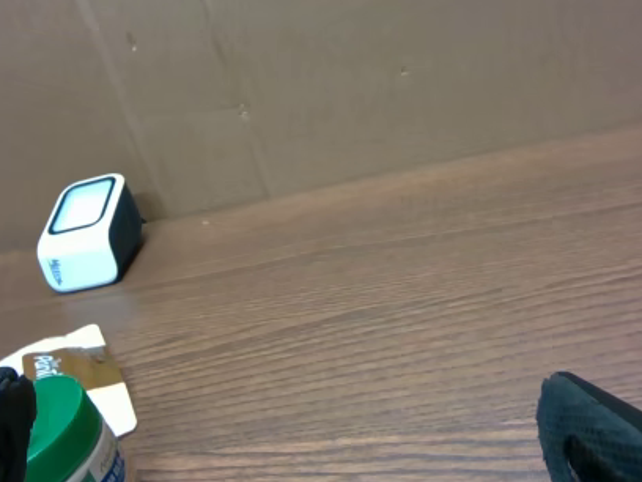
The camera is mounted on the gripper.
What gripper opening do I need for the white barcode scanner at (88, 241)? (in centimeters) 11.7 cm
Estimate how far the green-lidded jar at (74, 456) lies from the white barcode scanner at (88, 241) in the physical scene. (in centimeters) 32.7 cm
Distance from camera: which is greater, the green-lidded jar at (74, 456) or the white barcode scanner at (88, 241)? the white barcode scanner
